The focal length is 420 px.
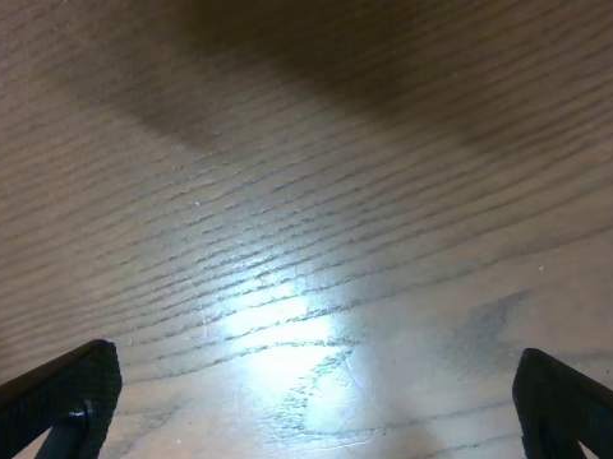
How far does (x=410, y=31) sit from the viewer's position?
14.1cm

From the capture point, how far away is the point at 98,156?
6.14 inches

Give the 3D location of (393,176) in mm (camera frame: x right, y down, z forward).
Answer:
(33, -20, 157)

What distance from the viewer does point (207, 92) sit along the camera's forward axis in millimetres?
149

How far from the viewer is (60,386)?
76 millimetres

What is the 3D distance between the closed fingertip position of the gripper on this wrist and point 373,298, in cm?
8.3

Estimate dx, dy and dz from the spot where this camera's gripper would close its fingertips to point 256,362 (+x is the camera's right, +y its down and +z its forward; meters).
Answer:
(-0.023, 0.024, 0.088)

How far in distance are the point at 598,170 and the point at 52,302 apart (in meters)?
0.225

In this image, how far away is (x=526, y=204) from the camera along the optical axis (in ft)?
0.522

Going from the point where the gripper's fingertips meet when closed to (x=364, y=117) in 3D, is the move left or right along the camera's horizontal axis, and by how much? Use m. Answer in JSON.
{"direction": "right", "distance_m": 0.020}

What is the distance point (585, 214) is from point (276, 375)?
0.144 m

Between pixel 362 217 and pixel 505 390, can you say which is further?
pixel 505 390

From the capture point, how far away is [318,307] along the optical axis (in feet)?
0.572

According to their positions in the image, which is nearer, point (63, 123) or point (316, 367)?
point (63, 123)

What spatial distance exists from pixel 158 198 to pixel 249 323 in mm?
64

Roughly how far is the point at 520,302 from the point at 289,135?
0.386 ft

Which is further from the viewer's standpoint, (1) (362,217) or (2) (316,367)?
(2) (316,367)

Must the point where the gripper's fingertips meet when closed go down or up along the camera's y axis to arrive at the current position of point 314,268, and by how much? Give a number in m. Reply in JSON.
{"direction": "up", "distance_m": 0.019}

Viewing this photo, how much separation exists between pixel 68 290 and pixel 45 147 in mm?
59

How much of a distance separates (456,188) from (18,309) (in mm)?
188

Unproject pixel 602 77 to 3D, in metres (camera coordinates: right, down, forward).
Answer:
(0.105, -0.054, 0.145)

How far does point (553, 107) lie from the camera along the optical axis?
0.148 meters

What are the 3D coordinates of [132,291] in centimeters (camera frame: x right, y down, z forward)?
(-7.2, 2.6, 17.3)

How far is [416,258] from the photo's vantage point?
16.7cm

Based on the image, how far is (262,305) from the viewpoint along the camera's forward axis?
0.174m
